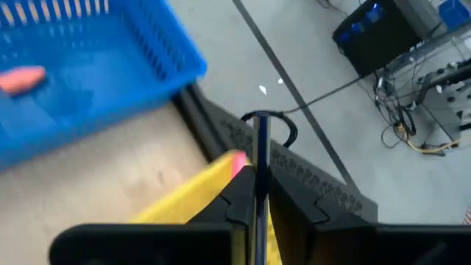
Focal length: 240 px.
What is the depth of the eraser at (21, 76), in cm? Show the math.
Real size ≈ 1.5 cm
Endpoints: (19, 67), (26, 90)
Apparent size = √((26 − 19)² + (90 − 67)²) = 24 px
Depth = focal length × real size / apparent size = 240 × 1.5 / 24 = 15.0 cm
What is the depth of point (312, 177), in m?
0.617
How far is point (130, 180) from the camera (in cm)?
16.8
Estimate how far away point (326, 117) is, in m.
1.618
